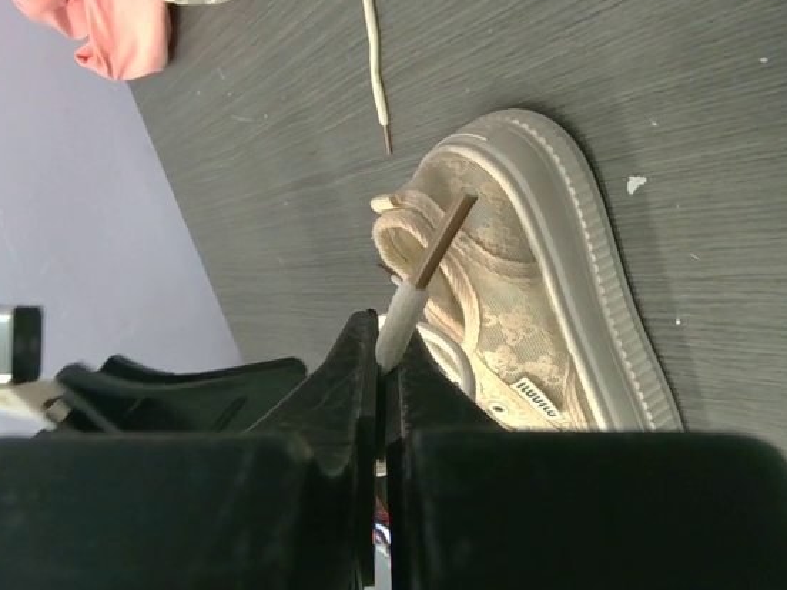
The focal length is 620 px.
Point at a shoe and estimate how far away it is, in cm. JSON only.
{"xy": [532, 307], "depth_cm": 25.1}
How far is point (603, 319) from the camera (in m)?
0.268
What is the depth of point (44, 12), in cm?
56.2
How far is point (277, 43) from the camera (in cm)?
42.2
